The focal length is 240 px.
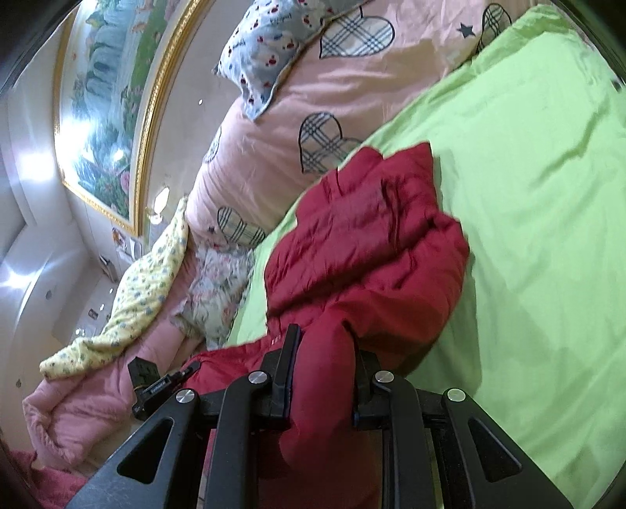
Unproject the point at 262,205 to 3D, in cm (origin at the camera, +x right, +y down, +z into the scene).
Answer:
(-18.3, -20.4, 77.6)

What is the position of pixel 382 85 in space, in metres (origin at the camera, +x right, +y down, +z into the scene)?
(0.152, -0.423, 0.435)

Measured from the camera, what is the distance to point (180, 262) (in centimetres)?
89.3

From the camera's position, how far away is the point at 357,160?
48.5cm

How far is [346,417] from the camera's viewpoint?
6.9 cm

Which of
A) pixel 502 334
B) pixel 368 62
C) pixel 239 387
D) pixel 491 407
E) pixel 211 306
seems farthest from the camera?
pixel 211 306

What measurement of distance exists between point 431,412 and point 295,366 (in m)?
0.05

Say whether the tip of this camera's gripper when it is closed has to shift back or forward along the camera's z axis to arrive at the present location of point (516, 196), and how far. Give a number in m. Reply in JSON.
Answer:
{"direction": "forward", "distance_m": 0.067}

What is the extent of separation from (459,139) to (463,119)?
58 mm

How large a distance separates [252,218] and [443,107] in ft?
2.31

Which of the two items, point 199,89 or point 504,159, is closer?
point 504,159

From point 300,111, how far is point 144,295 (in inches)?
32.54

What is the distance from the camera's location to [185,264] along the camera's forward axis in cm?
93.1

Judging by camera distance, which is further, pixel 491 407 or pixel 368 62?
pixel 368 62

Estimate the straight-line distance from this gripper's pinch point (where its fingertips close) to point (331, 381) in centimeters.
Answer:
5.3

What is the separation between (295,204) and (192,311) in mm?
554

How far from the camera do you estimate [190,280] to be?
3.014ft

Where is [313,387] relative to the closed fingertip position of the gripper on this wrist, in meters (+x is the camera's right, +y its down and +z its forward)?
(-0.002, 0.004, -0.056)

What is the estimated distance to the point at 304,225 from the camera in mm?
453

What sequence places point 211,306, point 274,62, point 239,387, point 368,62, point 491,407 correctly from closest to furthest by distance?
1. point 239,387
2. point 491,407
3. point 368,62
4. point 274,62
5. point 211,306

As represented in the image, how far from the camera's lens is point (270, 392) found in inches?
2.90

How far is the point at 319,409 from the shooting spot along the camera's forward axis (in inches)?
2.67

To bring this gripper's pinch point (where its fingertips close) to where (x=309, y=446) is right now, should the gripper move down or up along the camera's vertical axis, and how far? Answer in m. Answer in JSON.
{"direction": "down", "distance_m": 0.020}

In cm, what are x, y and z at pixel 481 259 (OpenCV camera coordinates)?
(18.1, -0.8, 22.2)

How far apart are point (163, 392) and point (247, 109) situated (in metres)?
0.71

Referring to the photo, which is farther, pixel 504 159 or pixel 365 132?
pixel 365 132

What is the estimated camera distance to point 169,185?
3.529 feet
